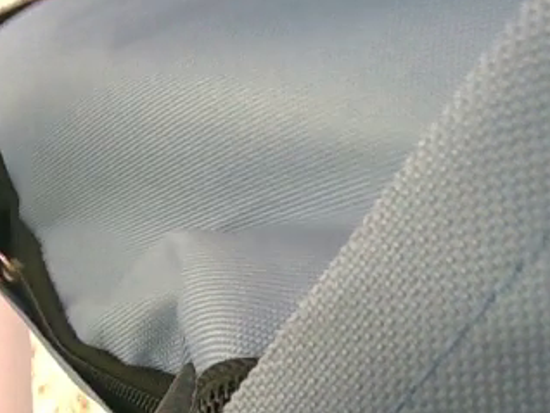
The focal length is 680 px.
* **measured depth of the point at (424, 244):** 0.086 m.
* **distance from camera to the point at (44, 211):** 0.233 m.
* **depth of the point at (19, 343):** 0.808 m.
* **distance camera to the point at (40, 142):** 0.227 m.
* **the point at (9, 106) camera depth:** 0.239 m.
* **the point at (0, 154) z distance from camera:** 0.245 m.
